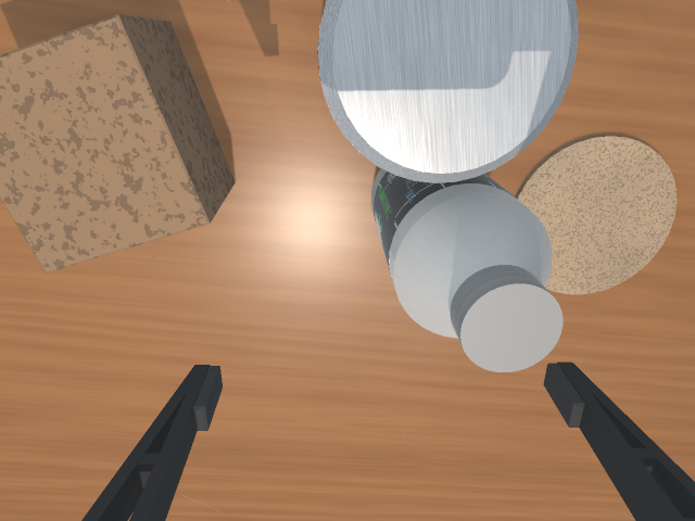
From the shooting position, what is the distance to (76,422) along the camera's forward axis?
1.046 feet

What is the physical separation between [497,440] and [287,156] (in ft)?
0.771

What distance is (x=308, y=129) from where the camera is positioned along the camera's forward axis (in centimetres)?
25.2

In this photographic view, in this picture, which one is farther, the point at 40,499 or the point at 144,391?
the point at 40,499

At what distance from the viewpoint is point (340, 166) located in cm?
26.1

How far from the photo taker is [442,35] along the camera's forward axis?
0.136 meters

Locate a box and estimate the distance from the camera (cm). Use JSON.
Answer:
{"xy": [105, 141], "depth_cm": 18.7}

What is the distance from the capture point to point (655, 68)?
248mm

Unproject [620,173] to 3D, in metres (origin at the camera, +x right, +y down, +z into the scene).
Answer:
(0.144, -0.046, 0.264)

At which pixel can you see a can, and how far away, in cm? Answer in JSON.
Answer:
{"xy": [445, 79], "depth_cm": 14.1}

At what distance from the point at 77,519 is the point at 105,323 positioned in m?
0.165

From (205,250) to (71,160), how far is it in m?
0.096

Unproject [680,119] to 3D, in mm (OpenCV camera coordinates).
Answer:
(172, -73, 259)

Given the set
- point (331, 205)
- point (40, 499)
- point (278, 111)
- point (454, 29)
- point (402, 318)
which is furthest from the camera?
point (40, 499)

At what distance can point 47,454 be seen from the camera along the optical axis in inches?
12.91

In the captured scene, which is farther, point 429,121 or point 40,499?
point 40,499

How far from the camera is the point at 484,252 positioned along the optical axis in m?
0.157

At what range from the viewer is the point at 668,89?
0.252 metres

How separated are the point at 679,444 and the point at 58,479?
42.6 centimetres

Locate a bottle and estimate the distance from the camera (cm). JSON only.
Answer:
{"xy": [470, 266], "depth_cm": 15.6}

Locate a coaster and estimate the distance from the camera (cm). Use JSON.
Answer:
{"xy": [601, 210], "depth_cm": 27.2}
